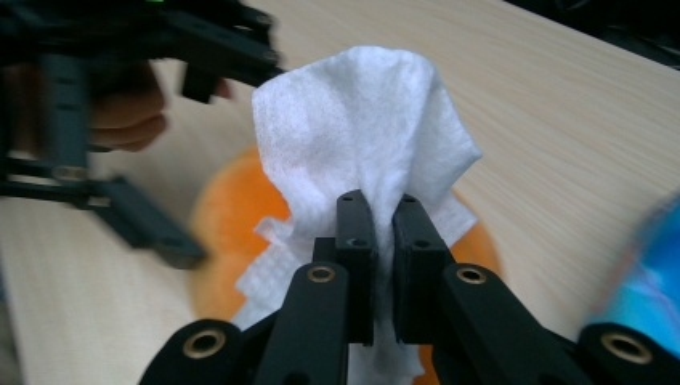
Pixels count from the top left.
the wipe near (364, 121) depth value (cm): 10.7
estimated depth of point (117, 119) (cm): 17.3
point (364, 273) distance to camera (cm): 7.4
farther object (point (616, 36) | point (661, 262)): point (616, 36)
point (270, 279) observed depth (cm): 10.8
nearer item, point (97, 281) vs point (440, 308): point (440, 308)
